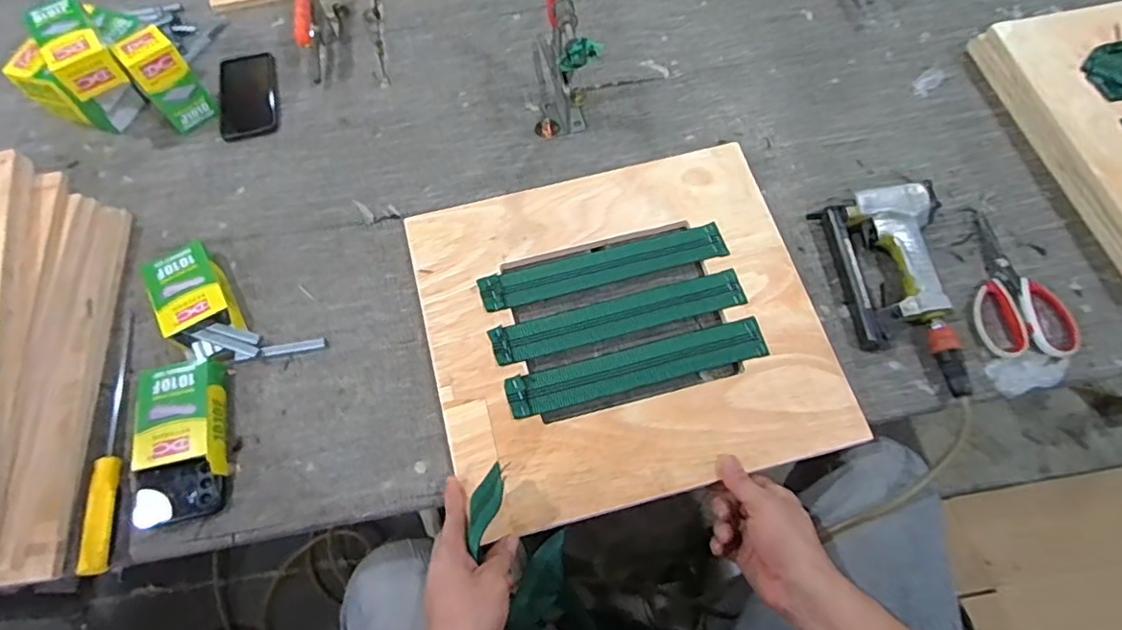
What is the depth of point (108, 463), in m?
0.626
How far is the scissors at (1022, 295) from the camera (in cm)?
68.1
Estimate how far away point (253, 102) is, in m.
0.866
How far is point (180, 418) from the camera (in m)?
0.616
